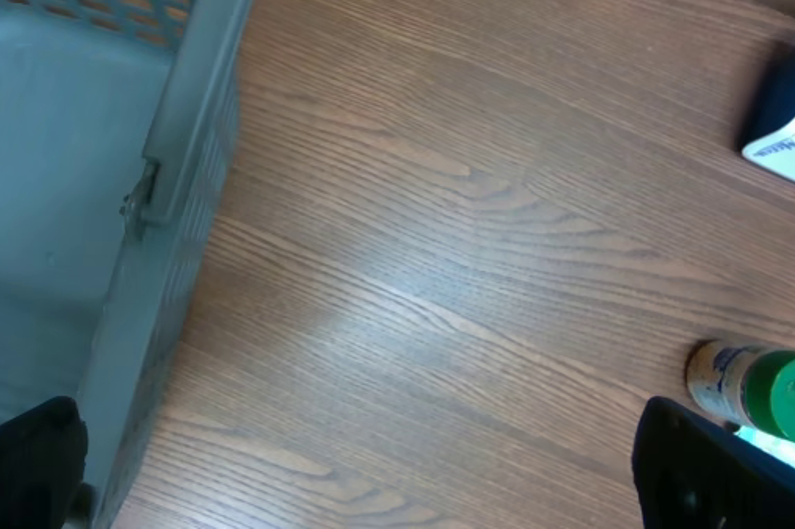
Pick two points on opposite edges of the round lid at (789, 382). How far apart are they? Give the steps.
Real size ~ 6.2 cm
Edge pixels: (789, 351), (789, 439)
Size in pixels = 439 - 351 = 88 px
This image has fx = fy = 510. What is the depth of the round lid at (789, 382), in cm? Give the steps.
Distance from the camera = focal length * real size / size in pixels = 510 * 6.2 / 88 = 35.9 cm
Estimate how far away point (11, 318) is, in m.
0.398
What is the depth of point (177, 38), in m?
0.370
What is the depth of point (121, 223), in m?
0.406
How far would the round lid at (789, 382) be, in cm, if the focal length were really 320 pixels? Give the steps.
Distance from the camera = focal length * real size / size in pixels = 320 * 6.2 / 88 = 22.5 cm
